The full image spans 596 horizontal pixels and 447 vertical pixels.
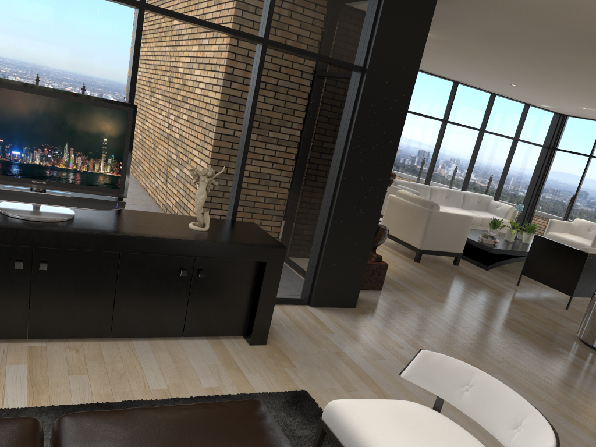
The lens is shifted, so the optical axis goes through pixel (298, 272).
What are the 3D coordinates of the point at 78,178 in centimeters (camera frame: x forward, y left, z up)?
(302, 129, 56)

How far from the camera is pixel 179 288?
10.9 feet

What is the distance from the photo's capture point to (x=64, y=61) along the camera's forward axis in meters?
3.20

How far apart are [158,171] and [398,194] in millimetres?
4687

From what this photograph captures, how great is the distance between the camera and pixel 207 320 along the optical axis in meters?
3.50

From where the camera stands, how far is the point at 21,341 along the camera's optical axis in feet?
9.94

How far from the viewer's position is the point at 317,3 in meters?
3.76

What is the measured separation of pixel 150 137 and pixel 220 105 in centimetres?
55

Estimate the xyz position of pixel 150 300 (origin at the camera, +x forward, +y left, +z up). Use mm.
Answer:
(3264, 937, -173)

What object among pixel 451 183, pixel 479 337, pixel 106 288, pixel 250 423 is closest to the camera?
pixel 250 423

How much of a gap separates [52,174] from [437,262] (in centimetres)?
565

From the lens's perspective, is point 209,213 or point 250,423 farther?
point 209,213

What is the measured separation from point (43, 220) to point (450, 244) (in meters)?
5.70

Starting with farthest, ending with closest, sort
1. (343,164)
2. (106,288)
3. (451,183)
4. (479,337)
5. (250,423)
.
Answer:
(451,183), (479,337), (343,164), (106,288), (250,423)

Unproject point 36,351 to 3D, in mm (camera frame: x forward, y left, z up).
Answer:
(2962, 1508, -456)

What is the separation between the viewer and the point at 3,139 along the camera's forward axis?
110 inches

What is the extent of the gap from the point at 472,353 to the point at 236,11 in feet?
10.7

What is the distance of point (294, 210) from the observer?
14.1ft

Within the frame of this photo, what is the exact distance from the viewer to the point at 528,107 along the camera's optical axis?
405 inches

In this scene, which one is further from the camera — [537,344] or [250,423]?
[537,344]

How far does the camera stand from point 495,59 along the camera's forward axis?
637 cm

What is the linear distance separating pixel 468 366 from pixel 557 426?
5.07ft

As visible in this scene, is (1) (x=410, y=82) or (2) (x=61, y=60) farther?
(1) (x=410, y=82)
